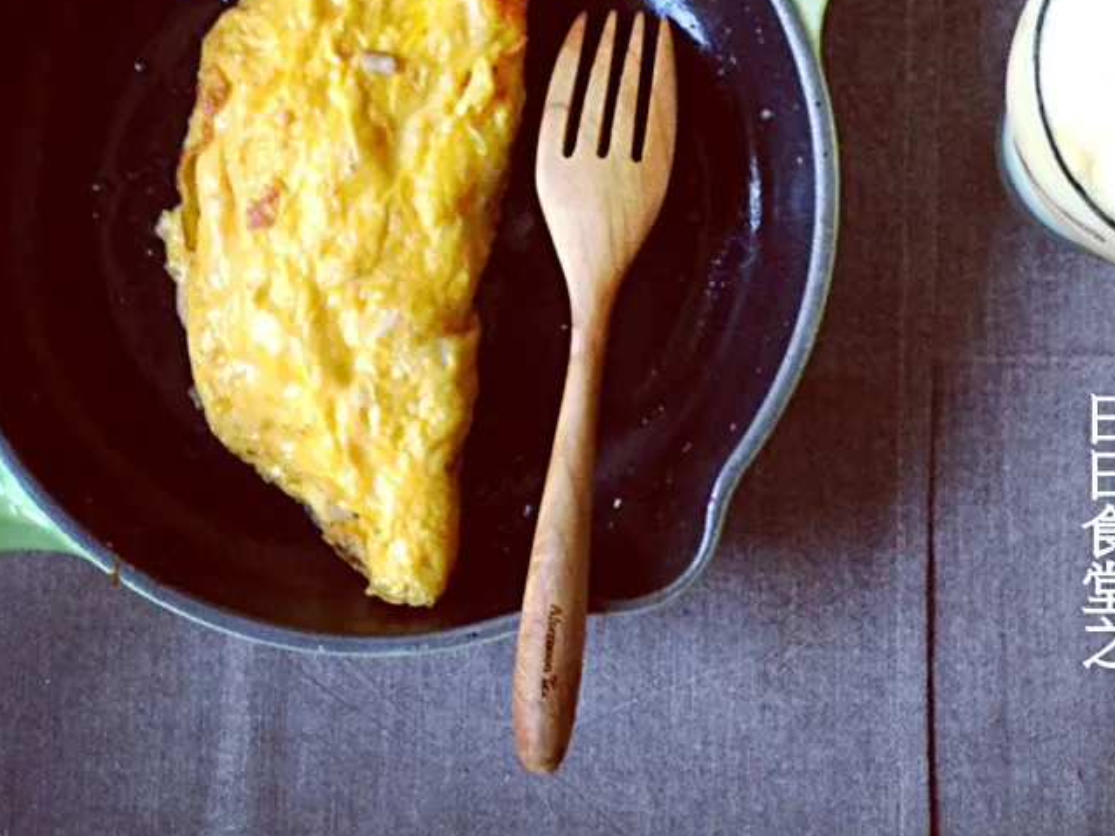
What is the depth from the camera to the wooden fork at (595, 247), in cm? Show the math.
Edges: (619, 17), (529, 771)
Actual size parallel to the image plane: about 16.3 cm
Apparent size = sqrt((619 - 529)^2 + (771 - 17)^2) = 759 px
Focal length: about 1960 px
Depth = focal length * actual size / apparent size = 1960 * 16.3 / 759 = 42.1 cm
